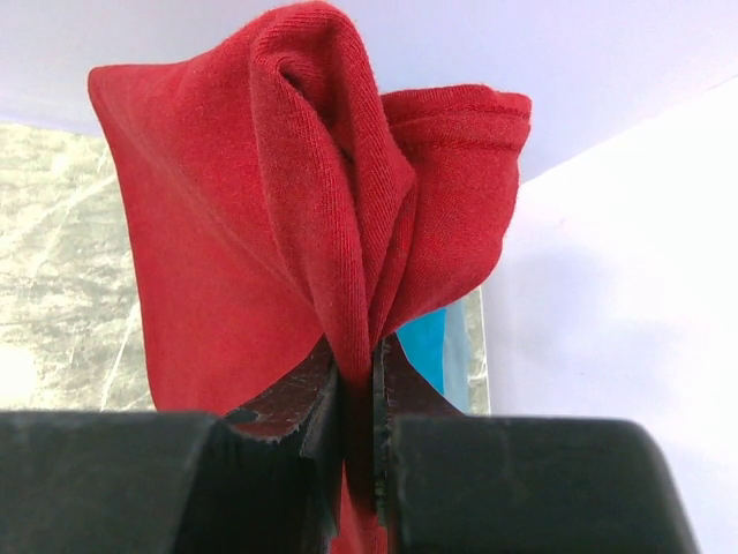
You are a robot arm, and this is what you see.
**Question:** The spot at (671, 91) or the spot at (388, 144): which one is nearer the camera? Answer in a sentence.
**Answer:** It's the spot at (388, 144).

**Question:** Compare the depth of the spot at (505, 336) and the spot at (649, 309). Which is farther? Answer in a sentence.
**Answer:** It's the spot at (505, 336).

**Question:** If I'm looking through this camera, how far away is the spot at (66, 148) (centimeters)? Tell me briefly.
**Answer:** 37.5 centimeters or so.

